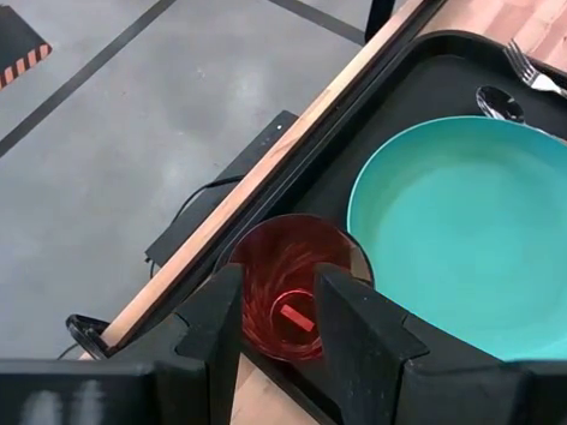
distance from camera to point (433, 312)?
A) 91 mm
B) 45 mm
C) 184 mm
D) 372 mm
D) 372 mm
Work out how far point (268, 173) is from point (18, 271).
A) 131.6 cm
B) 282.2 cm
A) 131.6 cm
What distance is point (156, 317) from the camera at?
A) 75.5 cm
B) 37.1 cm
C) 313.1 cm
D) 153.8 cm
B) 37.1 cm
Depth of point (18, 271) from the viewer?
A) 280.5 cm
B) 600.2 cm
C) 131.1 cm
C) 131.1 cm
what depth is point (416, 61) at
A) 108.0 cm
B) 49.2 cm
B) 49.2 cm
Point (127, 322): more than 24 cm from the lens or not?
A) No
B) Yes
B) Yes
